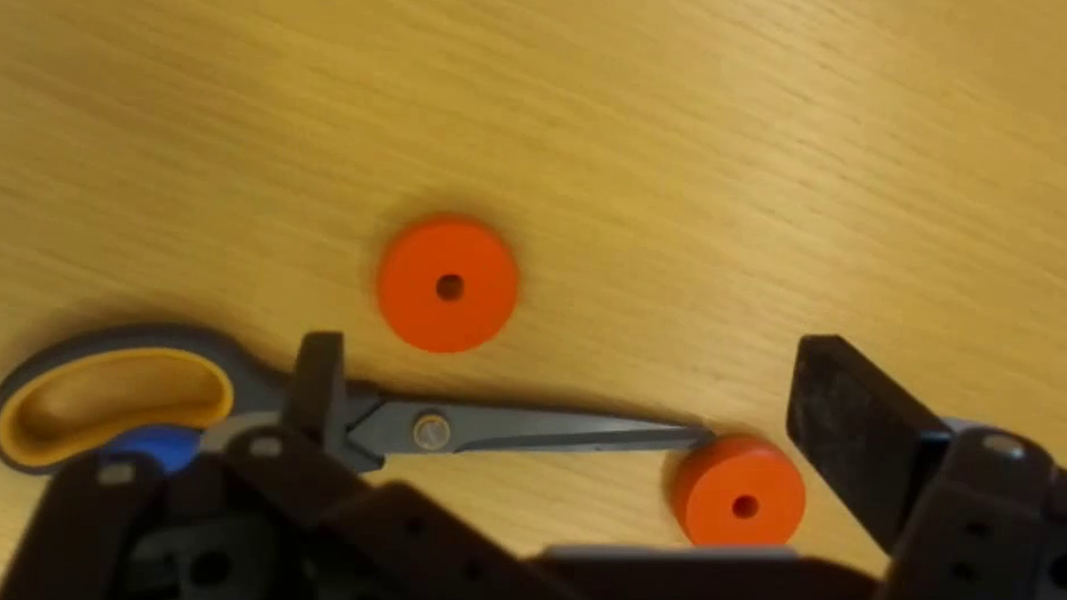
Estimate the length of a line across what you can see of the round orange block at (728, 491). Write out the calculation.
Actual size ≈ 3.7 cm
Edges: (673, 491), (805, 491)
Size in the image = 805 − 673 = 132 px
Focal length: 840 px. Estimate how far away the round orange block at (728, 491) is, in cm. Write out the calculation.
Depth = focal length × actual size / size in the image = 840 × 3.7 / 132 = 23.5 cm
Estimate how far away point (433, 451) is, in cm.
23.3
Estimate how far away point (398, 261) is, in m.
0.21
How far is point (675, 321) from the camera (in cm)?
23.2
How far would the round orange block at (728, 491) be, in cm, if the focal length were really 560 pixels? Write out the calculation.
Depth = focal length × actual size / size in the image = 560 × 3.7 / 132 = 15.7 cm
